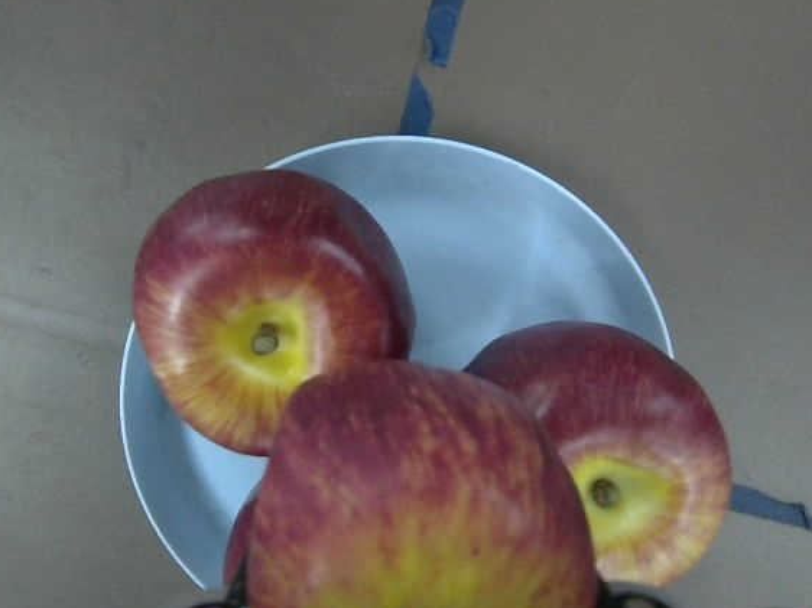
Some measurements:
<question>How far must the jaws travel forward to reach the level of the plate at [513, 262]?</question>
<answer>2.8 in</answer>
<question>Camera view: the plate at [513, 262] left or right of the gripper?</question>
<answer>right</answer>
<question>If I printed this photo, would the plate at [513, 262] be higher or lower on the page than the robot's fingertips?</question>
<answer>higher</answer>
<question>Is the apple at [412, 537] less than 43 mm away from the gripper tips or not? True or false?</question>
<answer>false</answer>
